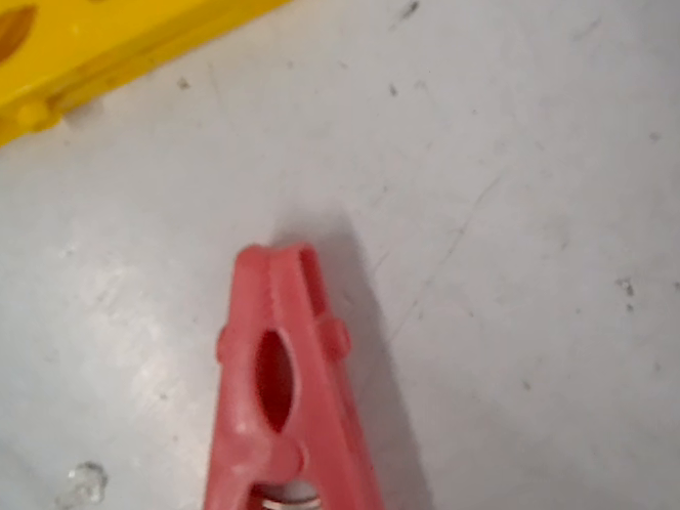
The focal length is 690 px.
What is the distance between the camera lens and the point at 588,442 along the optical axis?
0.301 feet

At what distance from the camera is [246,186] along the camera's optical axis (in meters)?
0.10

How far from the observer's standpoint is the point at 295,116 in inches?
3.84

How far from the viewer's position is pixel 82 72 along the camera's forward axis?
0.10m

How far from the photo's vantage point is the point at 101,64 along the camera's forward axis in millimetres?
95

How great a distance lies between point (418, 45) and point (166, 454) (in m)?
0.06

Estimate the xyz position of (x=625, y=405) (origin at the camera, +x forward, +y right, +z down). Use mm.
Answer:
(91, 40, 19)

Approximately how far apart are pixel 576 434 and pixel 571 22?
0.05 m

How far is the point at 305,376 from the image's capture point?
91mm

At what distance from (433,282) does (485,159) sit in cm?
1.7

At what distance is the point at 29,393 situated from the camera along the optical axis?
10.6 centimetres

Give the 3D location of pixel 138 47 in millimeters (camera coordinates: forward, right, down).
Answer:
(94, -25, -25)

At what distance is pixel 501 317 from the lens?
93 mm

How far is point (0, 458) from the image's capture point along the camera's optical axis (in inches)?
4.22

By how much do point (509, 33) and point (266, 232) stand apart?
42 mm

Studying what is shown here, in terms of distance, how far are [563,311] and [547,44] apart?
0.113 feet

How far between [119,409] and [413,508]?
44 mm

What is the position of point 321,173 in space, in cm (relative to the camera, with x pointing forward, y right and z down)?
(9.7, -0.2, -1.1)
